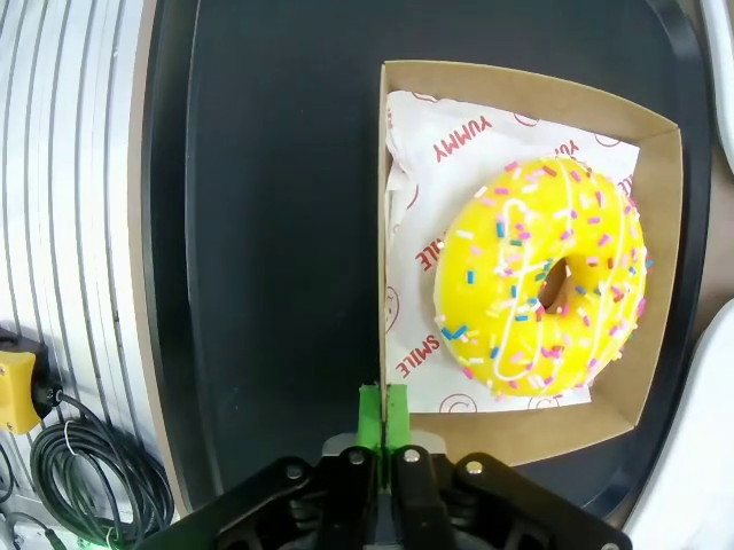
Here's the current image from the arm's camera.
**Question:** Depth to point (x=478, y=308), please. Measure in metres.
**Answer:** That's 0.128 m.

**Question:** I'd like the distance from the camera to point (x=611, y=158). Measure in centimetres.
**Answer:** I'd estimate 14.5 cm.

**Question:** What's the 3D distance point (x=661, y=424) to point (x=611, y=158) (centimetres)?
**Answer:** Close to 16.2 cm.

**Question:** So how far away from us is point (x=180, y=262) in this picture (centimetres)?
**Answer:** Estimated at 15.7 cm.

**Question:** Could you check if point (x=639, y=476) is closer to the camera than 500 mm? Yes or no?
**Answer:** Yes

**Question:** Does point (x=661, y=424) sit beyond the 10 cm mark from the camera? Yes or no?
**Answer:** Yes

